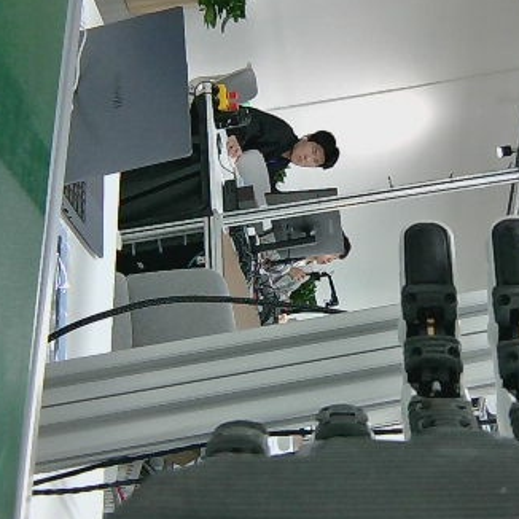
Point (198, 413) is 4.1 cm above the table.
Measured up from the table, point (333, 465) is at 12.1 cm.
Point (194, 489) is 10.4 cm above the table.
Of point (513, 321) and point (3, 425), point (513, 321) is higher.
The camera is 12.3 cm above the table.
